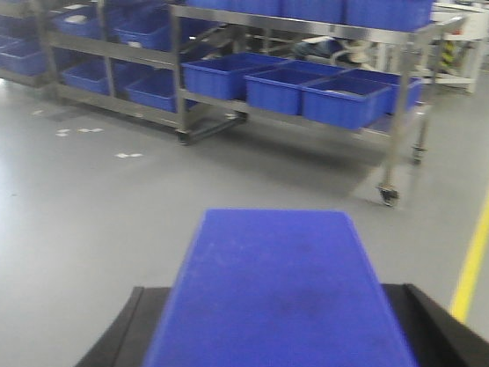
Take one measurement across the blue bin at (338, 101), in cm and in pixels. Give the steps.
True size ≈ 42.3 cm
Opposite edges: (304, 96), (385, 109)
Apparent size = √((385 − 304)² + (109 − 96)²) = 82 px
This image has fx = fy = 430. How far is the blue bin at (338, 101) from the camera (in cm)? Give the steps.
Depth = focal length × true size / apparent size = 430 × 42.3 / 82 = 221.8 cm
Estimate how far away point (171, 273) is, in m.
1.722
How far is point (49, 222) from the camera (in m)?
2.041
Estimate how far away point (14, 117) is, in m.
3.250
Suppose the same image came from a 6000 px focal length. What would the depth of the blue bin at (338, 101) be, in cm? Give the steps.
Depth = focal length × true size / apparent size = 6000 × 42.3 / 82 = 3095.1 cm
